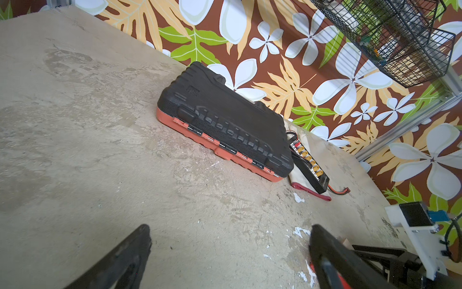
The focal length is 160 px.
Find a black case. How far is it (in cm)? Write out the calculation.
Pixel: (198, 99)
Edges: (172, 81), (290, 155)
Apparent size = √((290 − 172)² + (155 − 81)²) = 139 px
Real size ≈ 25.3 cm
Depth = focal length × real size / apparent size = 160 × 25.3 / 139 = 29.1 cm
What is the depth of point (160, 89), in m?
0.340
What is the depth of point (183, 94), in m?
0.267
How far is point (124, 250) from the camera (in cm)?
7.2
